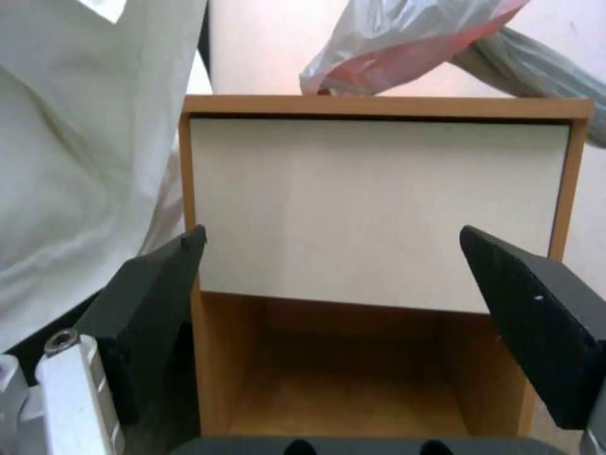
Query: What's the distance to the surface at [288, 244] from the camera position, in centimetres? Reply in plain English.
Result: Measured from the camera, the surface at [288, 244] is 32.2 cm away.
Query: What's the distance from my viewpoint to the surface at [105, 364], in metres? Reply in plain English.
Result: The surface at [105, 364] appears at a camera distance of 0.072 m.
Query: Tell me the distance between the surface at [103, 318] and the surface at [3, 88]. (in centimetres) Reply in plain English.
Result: Measured in 3D, the distance from the surface at [103, 318] to the surface at [3, 88] is 14.3 cm.
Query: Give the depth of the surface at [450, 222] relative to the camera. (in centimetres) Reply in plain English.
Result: The estimated depth of the surface at [450, 222] from the camera is 29.3 cm.
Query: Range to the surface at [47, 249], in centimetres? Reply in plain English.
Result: The surface at [47, 249] sits 18.3 cm from the camera.
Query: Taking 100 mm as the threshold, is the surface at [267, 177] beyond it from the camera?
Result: yes
